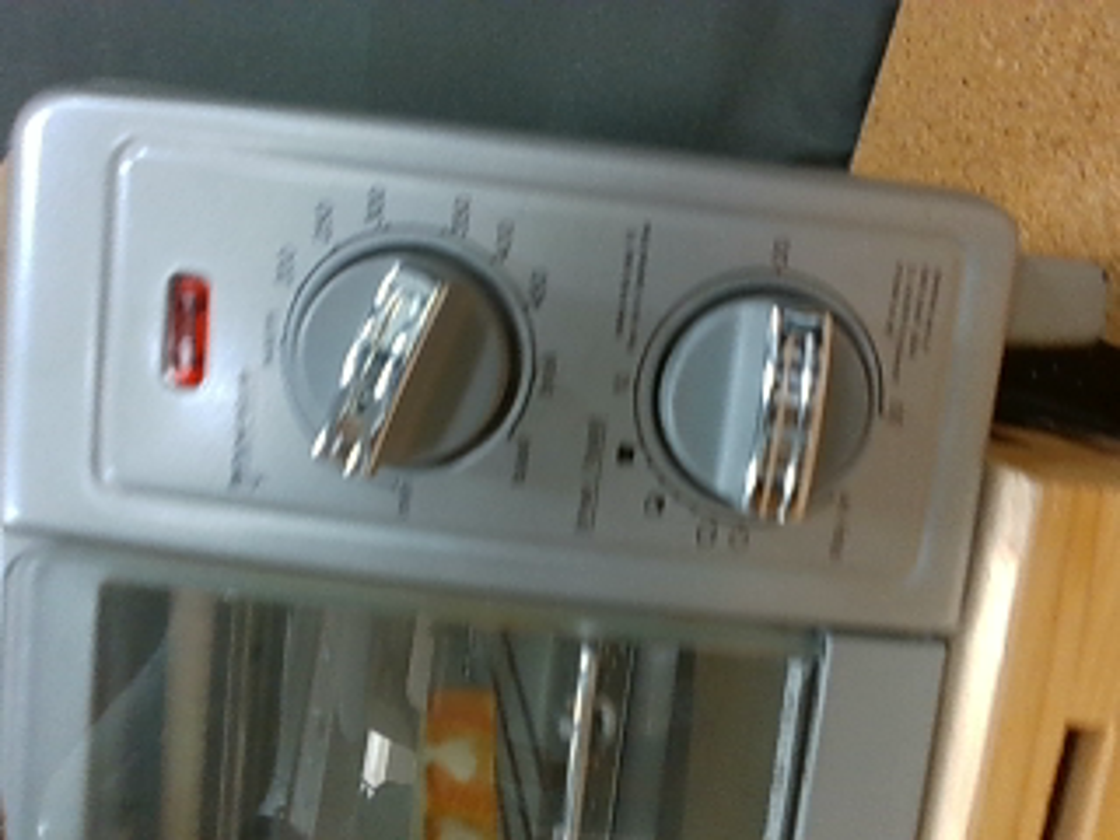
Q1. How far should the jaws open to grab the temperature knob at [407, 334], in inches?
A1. 1.6 inches

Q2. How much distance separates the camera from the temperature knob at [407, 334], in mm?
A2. 162 millimeters

